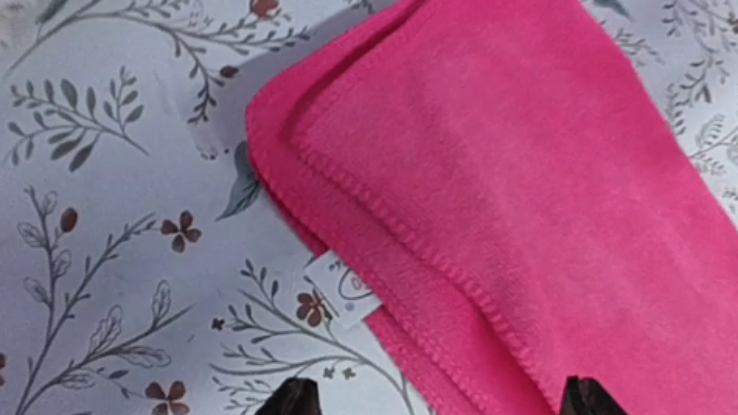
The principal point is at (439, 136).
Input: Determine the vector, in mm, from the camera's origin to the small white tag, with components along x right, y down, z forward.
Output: (-30, 54, 169)
